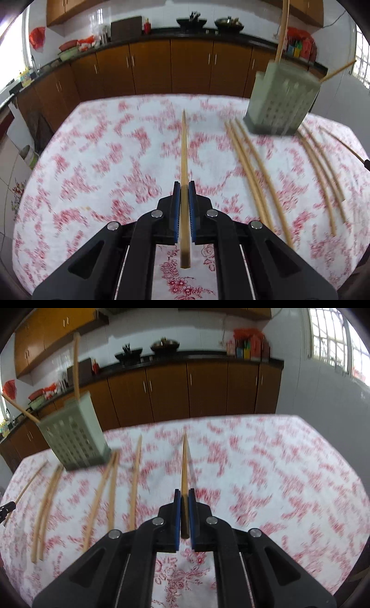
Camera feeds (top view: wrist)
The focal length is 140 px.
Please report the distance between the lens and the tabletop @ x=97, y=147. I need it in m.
0.217 metres
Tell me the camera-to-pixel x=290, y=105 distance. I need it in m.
0.193 metres
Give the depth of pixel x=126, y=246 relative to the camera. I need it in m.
0.060 metres
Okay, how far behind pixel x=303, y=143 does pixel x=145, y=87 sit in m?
1.061 metres
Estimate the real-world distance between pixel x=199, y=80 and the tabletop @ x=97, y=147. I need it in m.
1.262 metres
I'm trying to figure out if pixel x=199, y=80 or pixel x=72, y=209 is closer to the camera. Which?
Pixel x=72, y=209
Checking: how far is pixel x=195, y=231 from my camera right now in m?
0.066 metres
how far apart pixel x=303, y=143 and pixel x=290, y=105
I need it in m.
0.110 metres
